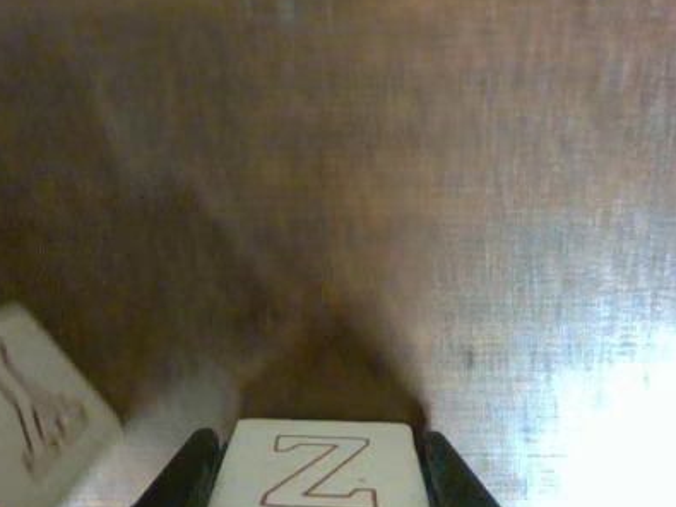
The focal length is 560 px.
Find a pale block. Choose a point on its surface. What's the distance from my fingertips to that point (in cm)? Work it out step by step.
Where the fingertips would meet: at (315, 462), depth ≈ 9.5 cm
Pale block: at (319, 497), depth ≈ 7.7 cm
Ahead = object depth − fingertip depth = 7.7 − 9.5 = -1.8 cm
Right of the fingertips ≈ 0.1 cm
Down from the fingertips ≈ -0.1 cm
Straight-line distance = √(ahead² + right² + down²) = √((-1.8)² + 0.1² + (-0.1)²) = 1.8 cm
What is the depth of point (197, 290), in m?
0.096
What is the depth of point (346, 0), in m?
0.083
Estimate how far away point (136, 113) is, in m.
0.090
